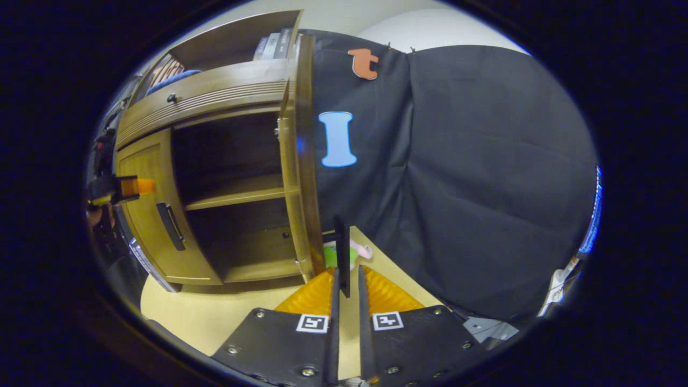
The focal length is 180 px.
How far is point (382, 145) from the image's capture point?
2.733 ft

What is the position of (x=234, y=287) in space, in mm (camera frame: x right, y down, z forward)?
(-385, 355, 434)

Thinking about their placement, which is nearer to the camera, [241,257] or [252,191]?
[252,191]

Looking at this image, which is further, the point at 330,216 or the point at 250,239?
the point at 330,216

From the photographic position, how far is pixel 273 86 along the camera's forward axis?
0.254 metres

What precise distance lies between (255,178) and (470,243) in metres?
0.902

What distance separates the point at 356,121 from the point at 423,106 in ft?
1.331

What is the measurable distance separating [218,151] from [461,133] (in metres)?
0.951

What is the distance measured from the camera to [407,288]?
1.495 ft

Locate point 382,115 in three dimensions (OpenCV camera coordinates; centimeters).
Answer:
(19.5, -47.8, 77.6)

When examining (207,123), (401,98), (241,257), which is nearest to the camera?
(207,123)

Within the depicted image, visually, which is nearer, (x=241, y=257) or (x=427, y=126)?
(x=241, y=257)

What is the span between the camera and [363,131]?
761 millimetres

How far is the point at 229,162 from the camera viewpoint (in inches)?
18.39

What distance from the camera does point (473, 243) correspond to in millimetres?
584

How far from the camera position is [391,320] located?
61mm

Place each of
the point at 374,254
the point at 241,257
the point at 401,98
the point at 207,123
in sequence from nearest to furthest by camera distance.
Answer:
the point at 207,123 < the point at 241,257 < the point at 374,254 < the point at 401,98

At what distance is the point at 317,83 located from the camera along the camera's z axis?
0.549 m

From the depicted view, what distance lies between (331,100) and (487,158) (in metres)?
0.698

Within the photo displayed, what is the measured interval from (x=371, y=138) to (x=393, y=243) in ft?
2.574

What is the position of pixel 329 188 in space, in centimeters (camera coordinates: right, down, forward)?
(-6.6, -4.6, 77.3)

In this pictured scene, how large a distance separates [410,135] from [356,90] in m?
0.423

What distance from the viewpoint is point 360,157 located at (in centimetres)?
80.1
